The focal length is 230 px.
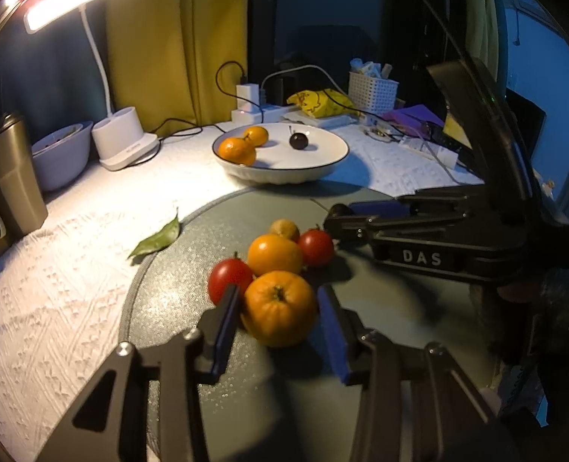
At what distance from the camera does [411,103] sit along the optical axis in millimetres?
865

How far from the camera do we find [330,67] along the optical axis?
0.597m

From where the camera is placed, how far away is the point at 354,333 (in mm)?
78

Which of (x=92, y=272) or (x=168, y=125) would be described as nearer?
(x=92, y=272)

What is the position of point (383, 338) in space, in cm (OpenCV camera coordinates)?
(3.7, 3.9, 7.3)

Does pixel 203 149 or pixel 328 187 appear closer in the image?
pixel 328 187

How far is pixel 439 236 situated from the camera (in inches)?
3.56

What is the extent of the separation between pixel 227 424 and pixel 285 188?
0.224 metres

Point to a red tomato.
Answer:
[230,279]

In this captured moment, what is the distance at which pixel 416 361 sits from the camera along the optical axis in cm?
6.4

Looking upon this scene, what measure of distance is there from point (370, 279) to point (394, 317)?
1.44 inches

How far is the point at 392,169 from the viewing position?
31.3 cm

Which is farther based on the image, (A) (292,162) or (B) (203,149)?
(B) (203,149)

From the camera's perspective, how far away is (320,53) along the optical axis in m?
0.541

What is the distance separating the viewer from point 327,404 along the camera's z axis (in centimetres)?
10.1

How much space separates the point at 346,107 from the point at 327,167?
0.252 m

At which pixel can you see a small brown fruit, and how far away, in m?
(284, 229), 0.171 m

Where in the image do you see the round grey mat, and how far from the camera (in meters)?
[189,235], 0.190 meters

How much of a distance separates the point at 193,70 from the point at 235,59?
0.084 metres

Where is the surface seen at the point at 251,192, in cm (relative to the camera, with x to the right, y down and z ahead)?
(-3.6, -4.2, 24.3)
